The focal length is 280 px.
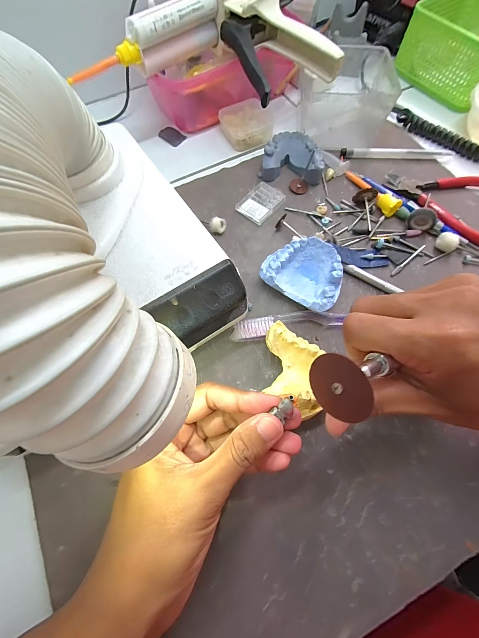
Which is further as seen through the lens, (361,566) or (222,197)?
(222,197)

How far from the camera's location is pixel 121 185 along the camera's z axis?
211mm

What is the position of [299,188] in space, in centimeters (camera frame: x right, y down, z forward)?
(6.6, -14.4, 30.4)

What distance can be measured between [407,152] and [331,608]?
0.422m

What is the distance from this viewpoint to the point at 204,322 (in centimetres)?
19.6

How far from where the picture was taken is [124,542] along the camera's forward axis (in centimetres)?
12.9

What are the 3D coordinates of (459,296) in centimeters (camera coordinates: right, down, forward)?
(10.7, -1.1, 13.5)

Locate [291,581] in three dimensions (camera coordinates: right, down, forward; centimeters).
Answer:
(3.4, 17.0, 17.9)

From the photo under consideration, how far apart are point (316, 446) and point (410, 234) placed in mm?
225

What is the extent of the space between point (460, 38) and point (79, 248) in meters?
0.488

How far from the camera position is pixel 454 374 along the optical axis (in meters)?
0.128

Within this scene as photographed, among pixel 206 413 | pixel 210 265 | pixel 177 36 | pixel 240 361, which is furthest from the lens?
pixel 177 36

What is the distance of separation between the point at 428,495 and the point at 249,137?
385mm

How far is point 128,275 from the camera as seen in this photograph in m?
0.190

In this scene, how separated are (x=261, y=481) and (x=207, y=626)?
0.285 feet

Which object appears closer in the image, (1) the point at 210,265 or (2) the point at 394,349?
(2) the point at 394,349

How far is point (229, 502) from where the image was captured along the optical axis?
0.198 metres

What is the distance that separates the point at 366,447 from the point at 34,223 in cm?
23.6

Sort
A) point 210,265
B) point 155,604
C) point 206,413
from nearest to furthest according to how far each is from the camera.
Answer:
1. point 155,604
2. point 206,413
3. point 210,265

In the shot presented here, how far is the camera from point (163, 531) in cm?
12.8

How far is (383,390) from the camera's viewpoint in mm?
154

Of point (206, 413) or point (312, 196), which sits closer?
point (206, 413)

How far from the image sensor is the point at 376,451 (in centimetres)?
20.7
